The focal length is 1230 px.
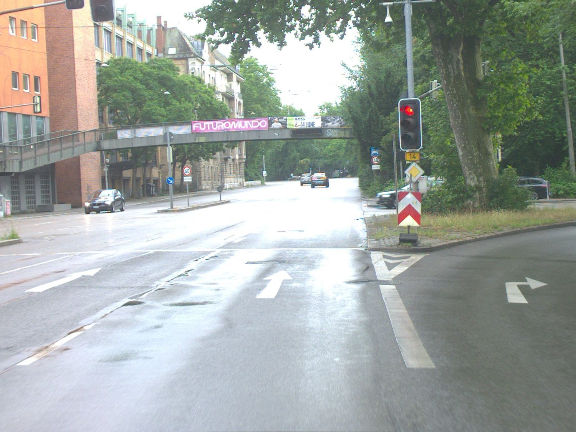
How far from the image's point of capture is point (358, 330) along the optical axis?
12.9m

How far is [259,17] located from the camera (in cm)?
4142

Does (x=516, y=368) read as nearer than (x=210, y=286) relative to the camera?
Yes

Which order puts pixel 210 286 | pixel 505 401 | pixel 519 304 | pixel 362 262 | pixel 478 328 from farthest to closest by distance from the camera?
1. pixel 362 262
2. pixel 210 286
3. pixel 519 304
4. pixel 478 328
5. pixel 505 401

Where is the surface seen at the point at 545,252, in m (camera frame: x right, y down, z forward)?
(5.62, 0.79, 26.91)

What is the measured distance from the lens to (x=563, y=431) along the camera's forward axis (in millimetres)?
7632

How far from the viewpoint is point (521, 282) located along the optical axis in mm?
19444

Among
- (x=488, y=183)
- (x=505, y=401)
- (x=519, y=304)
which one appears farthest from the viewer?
(x=488, y=183)

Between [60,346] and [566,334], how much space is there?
5.17m

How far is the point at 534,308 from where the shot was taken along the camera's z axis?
50.4ft

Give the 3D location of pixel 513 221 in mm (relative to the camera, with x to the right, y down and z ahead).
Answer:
(6550, 169, 35824)

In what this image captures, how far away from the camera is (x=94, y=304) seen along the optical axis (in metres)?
15.9

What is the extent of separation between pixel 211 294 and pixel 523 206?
28.1 meters

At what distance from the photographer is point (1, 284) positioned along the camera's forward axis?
61.6ft

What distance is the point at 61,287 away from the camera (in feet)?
59.5

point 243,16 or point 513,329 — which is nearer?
point 513,329

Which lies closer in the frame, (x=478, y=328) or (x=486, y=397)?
(x=486, y=397)

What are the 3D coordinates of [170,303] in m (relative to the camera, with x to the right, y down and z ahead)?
(-1.51, 1.12, 15.92)

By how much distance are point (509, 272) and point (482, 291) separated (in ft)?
13.1

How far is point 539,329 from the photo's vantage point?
13.2 m

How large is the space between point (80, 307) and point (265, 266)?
23.0 feet

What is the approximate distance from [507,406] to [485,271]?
44.1 feet

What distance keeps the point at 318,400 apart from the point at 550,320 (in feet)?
20.2
